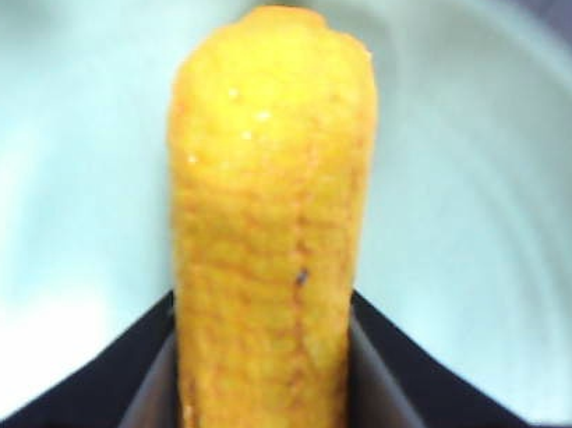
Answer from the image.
Input: Which lies at a shorter distance from the camera: the surface at (116, 42) or the corn located at (271, 255)?
(A) the corn located at (271, 255) (B) the surface at (116, 42)
Output: (A) the corn located at (271, 255)
Input: Which lies at a shorter distance from the camera: the surface at (394, 358) or the surface at (42, 247)?
(A) the surface at (394, 358) (B) the surface at (42, 247)
Output: (A) the surface at (394, 358)
Input: Which lies at a shorter distance from the camera: the surface at (438, 301) or the surface at (370, 364)?
(A) the surface at (438, 301) (B) the surface at (370, 364)
Output: (B) the surface at (370, 364)
Input: Which lies at a shorter distance from the camera: the surface at (216, 294) or the surface at (16, 42)?
(A) the surface at (16, 42) (B) the surface at (216, 294)
Output: (B) the surface at (216, 294)
Input: I want to know how far the surface at (438, 301) is from the corn located at (271, 255).
(A) 6.7 centimetres (B) 3.1 centimetres
Output: (A) 6.7 centimetres
Input: Q: distance between the surface at (16, 42) and the surface at (116, 42)?
(A) 0.4 centimetres (B) 4.4 centimetres (C) 0.9 centimetres (D) 2.0 centimetres
Output: (D) 2.0 centimetres
